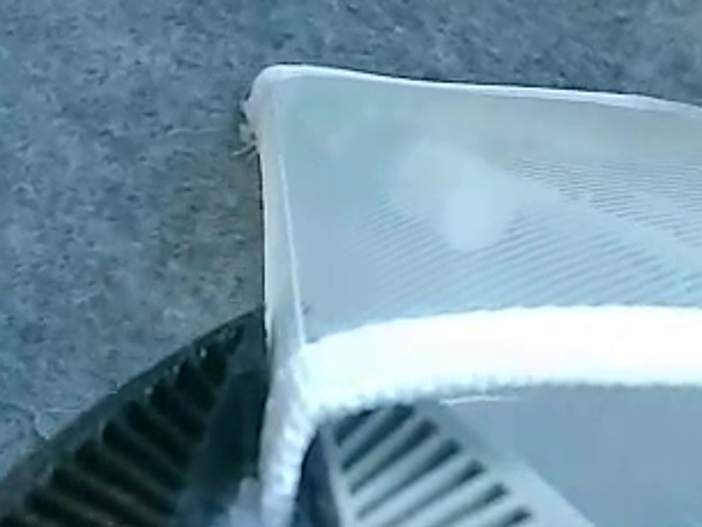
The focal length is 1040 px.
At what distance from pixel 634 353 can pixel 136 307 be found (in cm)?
21.1

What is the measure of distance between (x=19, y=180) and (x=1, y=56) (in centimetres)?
3.8

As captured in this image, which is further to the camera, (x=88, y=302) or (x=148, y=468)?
(x=88, y=302)

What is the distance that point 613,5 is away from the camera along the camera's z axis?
0.309 metres

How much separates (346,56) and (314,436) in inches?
8.29

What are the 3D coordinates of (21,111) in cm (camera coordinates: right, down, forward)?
(-9.6, -4.4, 29.9)

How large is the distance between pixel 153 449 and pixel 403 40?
8.53 inches

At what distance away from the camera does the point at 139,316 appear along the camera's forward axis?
29.6 centimetres

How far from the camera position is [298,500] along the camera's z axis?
11.1 cm

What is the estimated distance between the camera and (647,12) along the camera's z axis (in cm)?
31.0

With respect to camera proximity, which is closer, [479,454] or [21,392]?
[479,454]

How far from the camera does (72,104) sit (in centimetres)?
30.0

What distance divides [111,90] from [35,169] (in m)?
0.032

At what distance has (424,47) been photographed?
30.5 cm

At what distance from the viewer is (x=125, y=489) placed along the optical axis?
102 mm

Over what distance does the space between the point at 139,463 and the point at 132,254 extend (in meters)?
0.196

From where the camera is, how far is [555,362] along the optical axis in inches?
4.12

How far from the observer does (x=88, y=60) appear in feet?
0.987

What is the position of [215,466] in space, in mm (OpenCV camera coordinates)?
(-14, 21, 111)

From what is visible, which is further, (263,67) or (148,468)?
(263,67)

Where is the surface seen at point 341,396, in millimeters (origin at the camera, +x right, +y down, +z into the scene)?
(-1, 13, 106)
